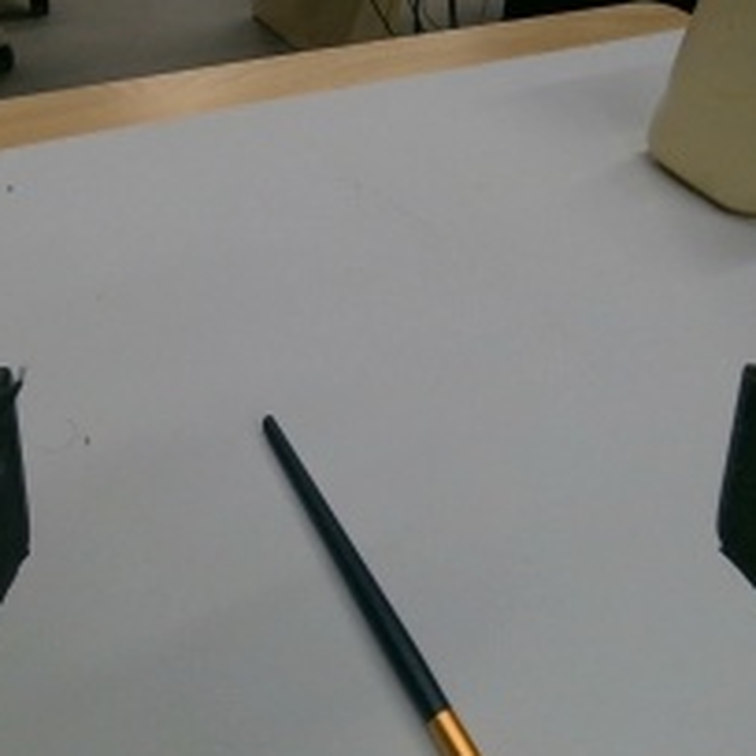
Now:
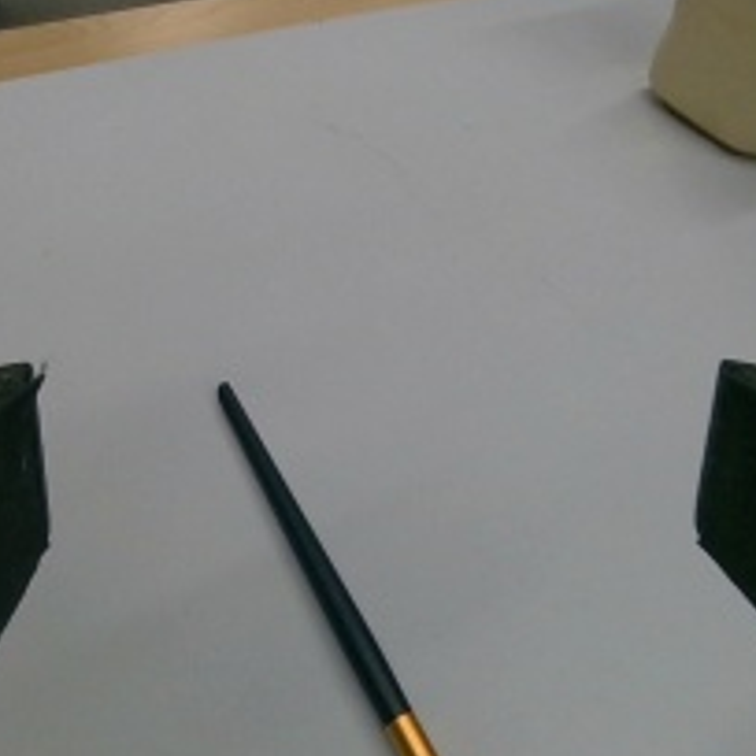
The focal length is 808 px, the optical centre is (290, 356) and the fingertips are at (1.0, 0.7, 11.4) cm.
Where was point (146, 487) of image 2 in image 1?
[198, 510]
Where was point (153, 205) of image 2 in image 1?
[193, 255]
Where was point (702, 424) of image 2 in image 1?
[724, 432]
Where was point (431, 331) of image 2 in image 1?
[455, 371]
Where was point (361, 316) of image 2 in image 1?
[389, 357]
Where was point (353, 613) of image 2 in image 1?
[395, 622]
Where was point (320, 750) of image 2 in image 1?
[368, 745]
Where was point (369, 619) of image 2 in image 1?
[409, 627]
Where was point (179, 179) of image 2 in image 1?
[216, 232]
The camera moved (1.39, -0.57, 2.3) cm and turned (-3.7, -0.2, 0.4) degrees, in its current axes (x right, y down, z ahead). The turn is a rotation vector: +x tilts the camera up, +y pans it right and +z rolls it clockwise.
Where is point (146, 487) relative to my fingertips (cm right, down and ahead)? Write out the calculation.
In image 1: (198, 510)
Lens distortion: small
With the camera's turn undone = (198, 510) rotated by (3.7, 0.2, -0.4) degrees = (203, 457)
Disparity in x = 203 - 146 = 57 px
Pixels from centre = 203 - 290 = -87 px
Depth = (focal length * move right - pixels from centre * move ahead) / disparity = (808 * 1.39 - (-87) * 2.3) / 57 = (1123.12 - (-200.1)) / 57 = 1323.22 / 57 = 23.2 cm
Right of the camera = (x - centre x) * depth / focal length = (146 - 290) * 23.2 / 808 = -4.1 cm
Down from the camera = (y - centre y) * depth / focal length = (487 - 356) * 23.2 / 808 = 3.8 cm
From the fingertips = (right, down, depth) - fingertips = (-4.1, 3.8, 23.2) - (1.0, 0.7, 11.4) = (-5.1, 3.1, 11.8) cm
Between the fingers? no
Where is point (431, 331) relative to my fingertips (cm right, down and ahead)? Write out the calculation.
In image 1: (455, 371)
Lens distortion: small
With the camera's turn undone = (455, 371) rotated by (3.7, 0.2, -0.4) degrees = (458, 318)
Disparity in x = 458 - 431 = 27 px
Pixels from centre = 458 - 290 = 168 px
Depth = (focal length * move right - pixels from centre * move ahead) / disparity = (808 * 1.39 - 168 * 2.3) / 27 = (1123.12 - 386.4) / 27 = 736.72 / 27 = 27.3 cm
Right of the camera = (x - centre x) * depth / focal length = (431 - 290) * 27.3 / 808 = 4.8 cm
Down from the camera = (y - centre y) * depth / focal length = (331 - 356) * 27.3 / 808 = -0.8 cm
From the fingertips = (right, down, depth) - fingertips = (4.8, -0.8, 27.3) - (1.0, 0.7, 11.4) = (3.8, -1.5, 15.9) cm
Between the fingers? no
